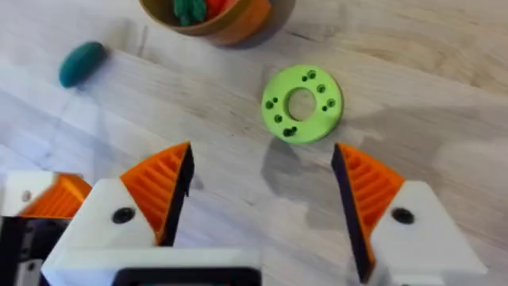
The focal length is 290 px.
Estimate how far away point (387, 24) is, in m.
0.316
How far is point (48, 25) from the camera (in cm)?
47.1
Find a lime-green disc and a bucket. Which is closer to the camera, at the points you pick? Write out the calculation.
Lime-green disc: at (300, 76), depth: about 32.6 cm
Bucket: at (239, 22), depth: about 29.5 cm
Compare the depths: 29.5 < 32.6
Closer to the camera: bucket
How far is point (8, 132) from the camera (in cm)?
49.8
